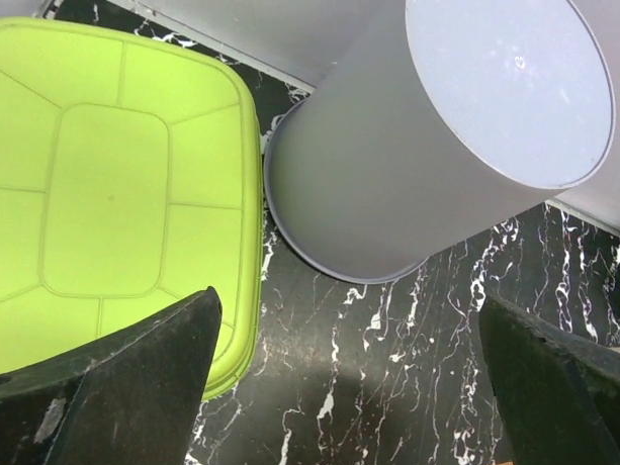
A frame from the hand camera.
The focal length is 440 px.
The fingertips would come level with the grey bin seen at x=451, y=126 after a forward move of fifteen centimetres.
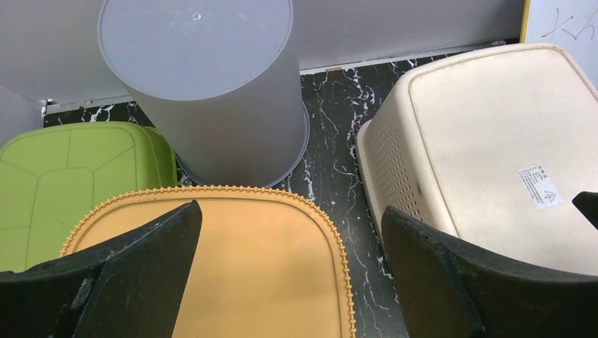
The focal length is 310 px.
The fingertips would come level with the grey cylinder after a forward move of nineteen centimetres.
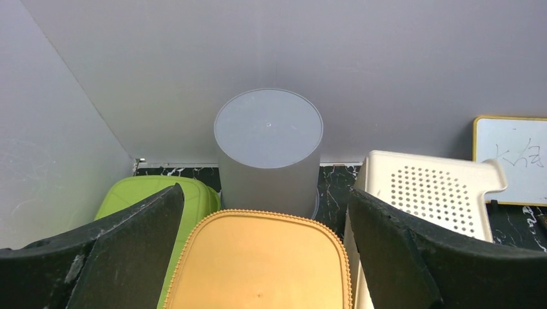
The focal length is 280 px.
The fingertips would come level with the grey round bin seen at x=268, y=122 after a forward move of twenty-nine centimetres.
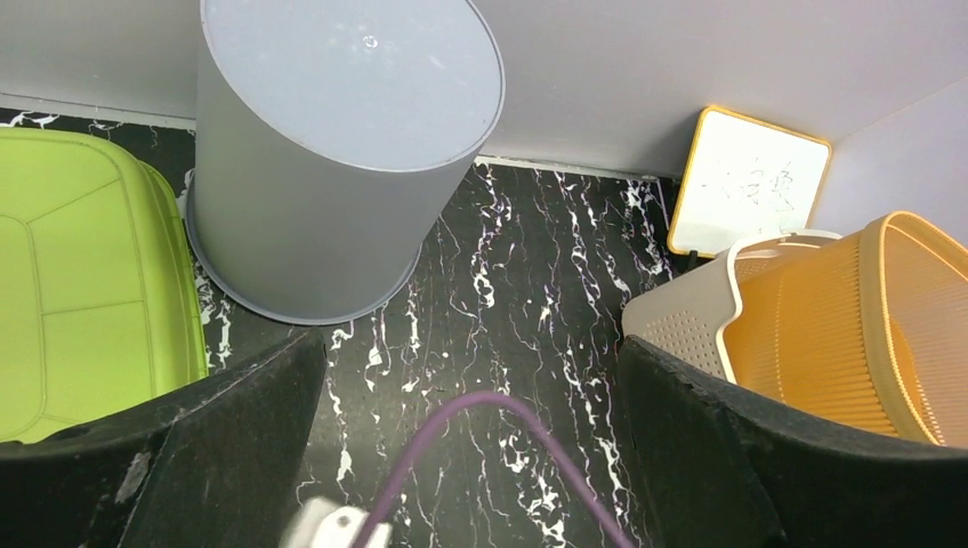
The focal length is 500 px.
The fingertips would come level with the basket seen at x=845, y=339 after a forward move of fifteen centimetres.
